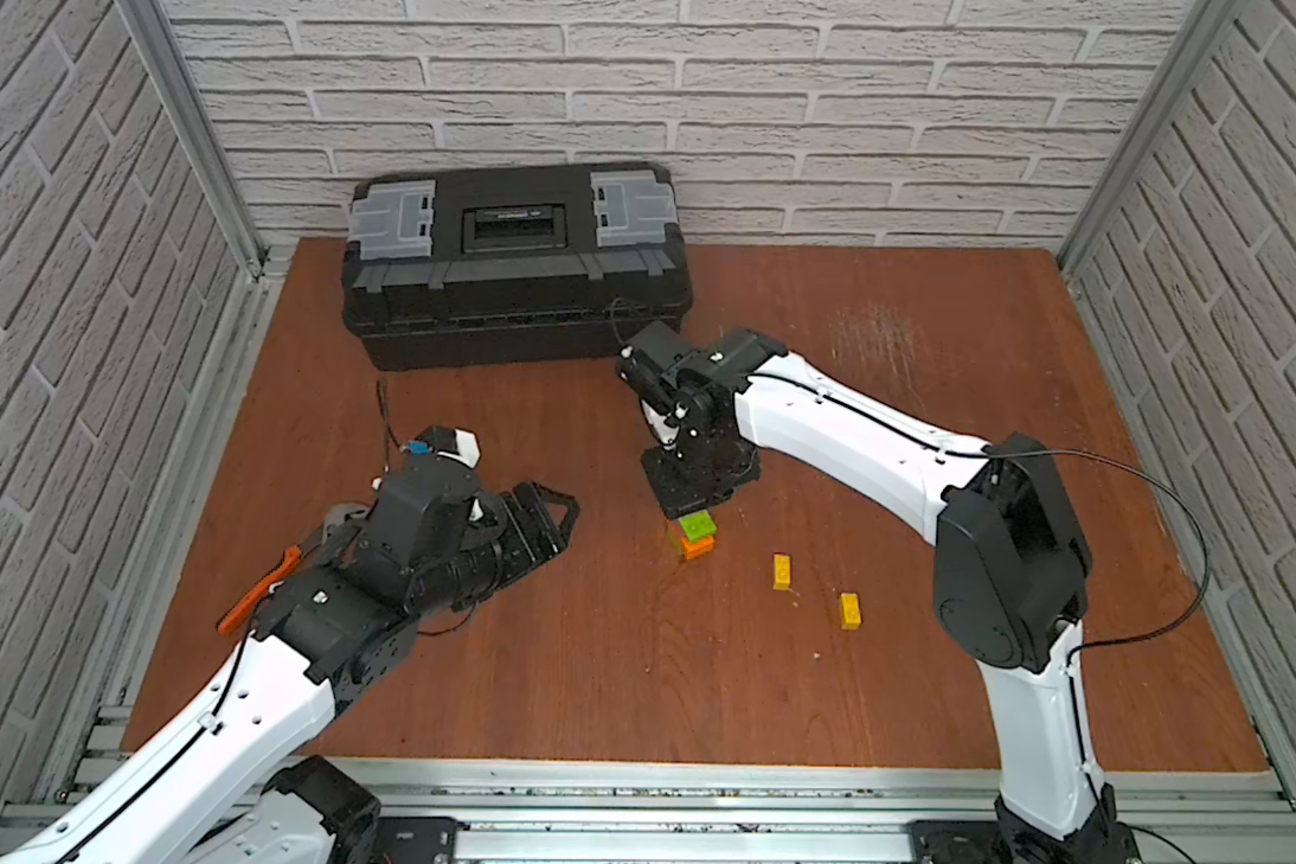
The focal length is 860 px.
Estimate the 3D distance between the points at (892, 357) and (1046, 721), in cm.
59.4
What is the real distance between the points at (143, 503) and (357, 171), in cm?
49.1
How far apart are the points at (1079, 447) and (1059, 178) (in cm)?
37.5
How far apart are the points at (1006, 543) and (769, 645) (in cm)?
42.4
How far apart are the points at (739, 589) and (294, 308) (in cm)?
69.8
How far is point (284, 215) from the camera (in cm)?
122.2
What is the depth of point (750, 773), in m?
0.822
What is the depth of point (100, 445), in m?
0.914
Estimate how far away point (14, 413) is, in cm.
77.6
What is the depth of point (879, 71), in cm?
104.8
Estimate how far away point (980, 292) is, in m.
1.219
